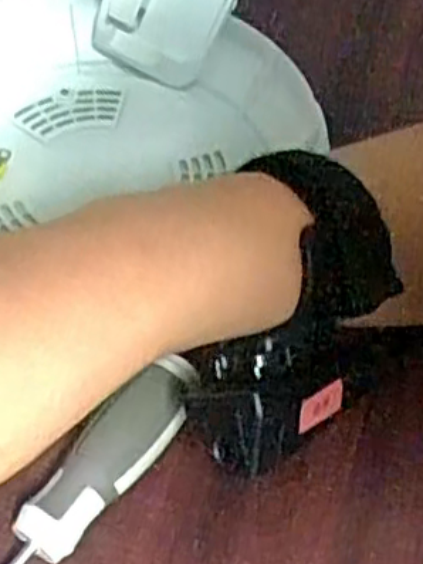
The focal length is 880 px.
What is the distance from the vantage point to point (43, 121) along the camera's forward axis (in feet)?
1.457

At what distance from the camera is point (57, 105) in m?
0.448

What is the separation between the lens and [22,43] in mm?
449

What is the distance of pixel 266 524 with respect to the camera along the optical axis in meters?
0.321

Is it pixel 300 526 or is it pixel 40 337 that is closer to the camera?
pixel 40 337

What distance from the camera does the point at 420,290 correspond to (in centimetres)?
36.3

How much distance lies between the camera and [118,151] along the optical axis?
44.6cm

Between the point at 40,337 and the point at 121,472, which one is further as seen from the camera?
the point at 121,472

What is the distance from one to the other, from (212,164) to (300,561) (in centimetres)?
20.1

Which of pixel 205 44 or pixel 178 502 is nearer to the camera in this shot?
pixel 178 502

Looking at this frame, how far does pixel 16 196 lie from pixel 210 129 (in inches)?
4.20

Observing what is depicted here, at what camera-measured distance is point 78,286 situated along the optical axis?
22.2 cm

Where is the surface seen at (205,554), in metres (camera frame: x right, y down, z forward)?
(-0.002, 0.099, 0.319)

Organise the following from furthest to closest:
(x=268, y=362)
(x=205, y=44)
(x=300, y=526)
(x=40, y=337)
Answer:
(x=205, y=44) > (x=300, y=526) > (x=268, y=362) > (x=40, y=337)

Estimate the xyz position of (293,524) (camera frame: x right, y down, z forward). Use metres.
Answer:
(0.030, 0.089, 0.319)

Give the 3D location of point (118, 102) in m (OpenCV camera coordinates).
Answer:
(-0.048, -0.092, 0.457)

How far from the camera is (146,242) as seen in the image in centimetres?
23.6

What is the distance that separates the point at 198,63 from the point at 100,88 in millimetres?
52

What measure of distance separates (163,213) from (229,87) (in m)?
0.228

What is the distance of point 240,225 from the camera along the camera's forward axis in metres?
0.253

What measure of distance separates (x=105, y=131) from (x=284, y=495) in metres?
0.215

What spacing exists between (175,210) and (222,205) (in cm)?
1.6

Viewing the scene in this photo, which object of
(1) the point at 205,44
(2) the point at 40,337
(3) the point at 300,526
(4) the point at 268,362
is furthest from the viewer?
(1) the point at 205,44
